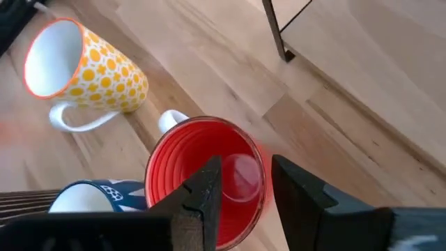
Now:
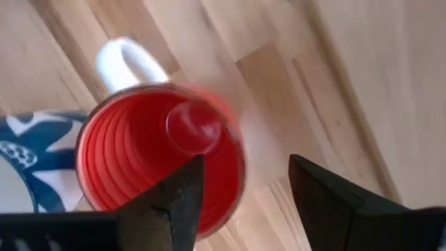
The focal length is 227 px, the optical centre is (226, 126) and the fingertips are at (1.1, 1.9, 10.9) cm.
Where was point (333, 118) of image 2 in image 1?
[367, 139]
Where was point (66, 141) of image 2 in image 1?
[141, 192]
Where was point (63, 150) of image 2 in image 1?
[139, 196]
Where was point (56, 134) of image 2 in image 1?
[136, 187]
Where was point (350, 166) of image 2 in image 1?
[417, 187]
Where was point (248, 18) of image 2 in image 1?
[263, 84]
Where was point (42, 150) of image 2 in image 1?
[127, 193]
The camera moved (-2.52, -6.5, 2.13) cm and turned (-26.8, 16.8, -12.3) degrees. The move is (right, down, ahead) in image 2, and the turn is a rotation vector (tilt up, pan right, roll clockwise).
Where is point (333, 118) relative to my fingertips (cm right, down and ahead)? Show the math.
Match in image 1: (367, 139)
Lens distortion: small
Corrected for the turn = (367, 139) rotated by (26.8, -16.8, 12.3) degrees = (297, 55)
Parallax in y = 55 − 118 = -63 px
Pixels from centre = 55 − 126 = -71 px
Depth = (focal length × move down − pixels from centre × move ahead) ÷ parallax = (227 × (-6.5) − (-71) × 2.13) ÷ (-63) = (-1475.5 − (-151.23)) ÷ (-63) = -1324.27 ÷ (-63) = 21.0 cm
Right of the camera = (x − centre x) × depth ÷ focal length = (333 − 226) × 21.0 ÷ 227 = 9.9 cm
Down from the camera = (y − centre y) × depth ÷ focal length = (118 − 126) × 21.0 ÷ 227 = -0.7 cm
Offset = (right, down, depth) − fingertips = (9.9, -0.7, 21.0) − (1.1, 1.9, 10.9) = (8.8, -2.6, 10.1) cm
Between the fingers? no
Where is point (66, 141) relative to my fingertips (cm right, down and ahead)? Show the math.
Match in image 1: (141, 192)
Lens distortion: small
Corrected for the turn = (141, 192) rotated by (26.8, -16.8, 12.3) degrees = (51, 54)
Parallax in y = 54 − 141 = -87 px
Pixels from centre = 54 − 126 = -72 px
Depth = (focal length × move down − pixels from centre × move ahead) ÷ parallax = (227 × (-6.5) − (-72) × 2.13) ÷ (-87) = (-1475.5 − (-153.36)) ÷ (-87) = -1322.14 ÷ (-87) = 15.2 cm
Right of the camera ≈ -10.9 cm
Down from the camera ≈ 1.1 cm
Offset = (right, down, depth) − fingertips = (-10.9, 1.1, 15.2) − (1.1, 1.9, 10.9) = (-12.0, -0.8, 4.3) cm
Between the fingers? no
